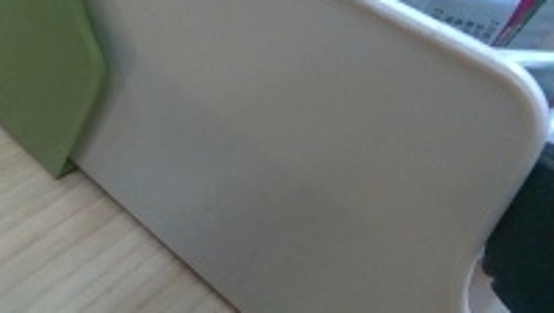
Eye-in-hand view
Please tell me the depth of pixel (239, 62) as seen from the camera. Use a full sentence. The distance from the camera to pixel (239, 62) is 4.1 in.
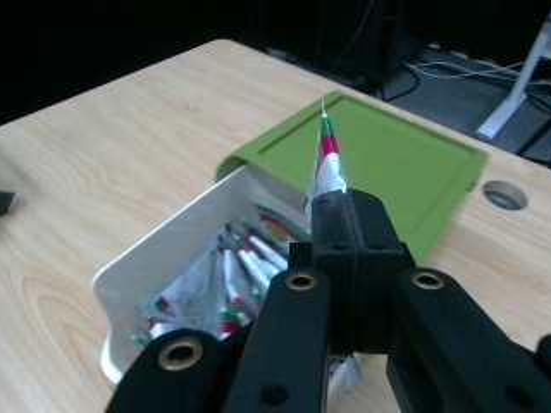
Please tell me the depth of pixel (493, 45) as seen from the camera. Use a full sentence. The distance from the camera to pixel (493, 45) is 73.0 in.
